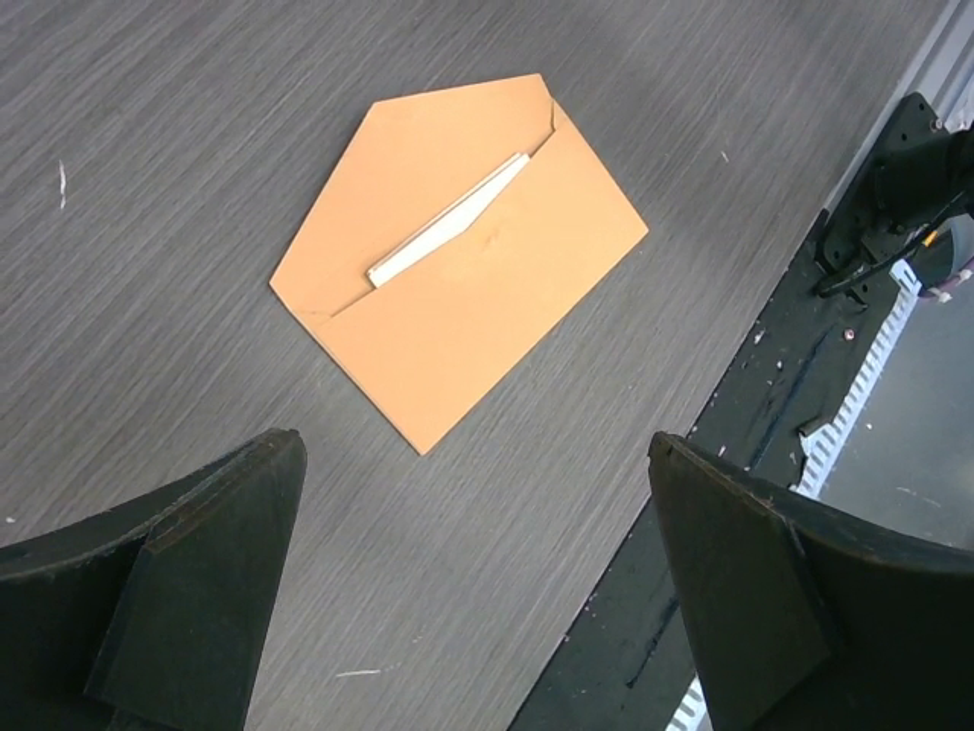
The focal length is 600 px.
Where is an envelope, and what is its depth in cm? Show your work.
Position in the image: (431, 338)
Edge pixels: (353, 138), (546, 331)
Apparent span = √((546 − 353)² + (331 − 138)²) = 273 px
Real span ≈ 16.0 cm
Depth = focal length × real span ÷ apparent span = 600 × 16.0 ÷ 273 = 35.2 cm
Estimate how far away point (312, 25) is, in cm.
33.5
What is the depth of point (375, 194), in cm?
33.8
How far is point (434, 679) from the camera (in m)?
0.34
